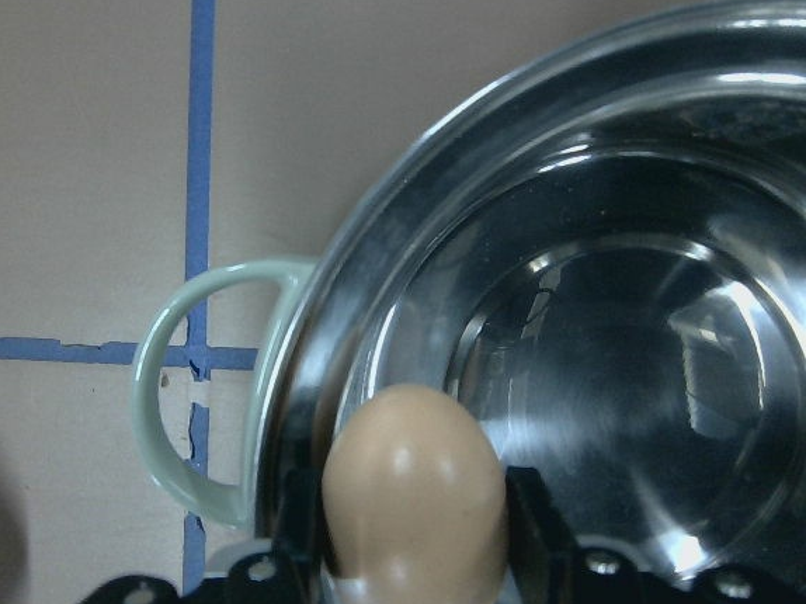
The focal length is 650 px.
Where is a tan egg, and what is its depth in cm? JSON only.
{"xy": [414, 486], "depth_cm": 13.8}
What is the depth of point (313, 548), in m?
0.127
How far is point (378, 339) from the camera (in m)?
0.216
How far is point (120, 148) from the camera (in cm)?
28.4
